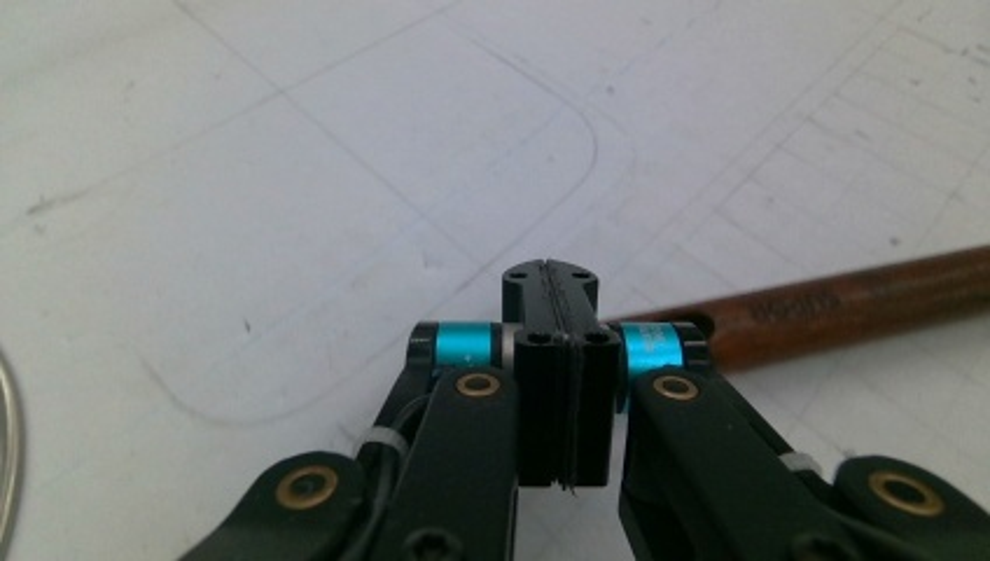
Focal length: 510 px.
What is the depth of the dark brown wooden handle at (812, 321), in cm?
12.0
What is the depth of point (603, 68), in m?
0.18
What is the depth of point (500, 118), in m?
0.17
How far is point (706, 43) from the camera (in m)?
0.19
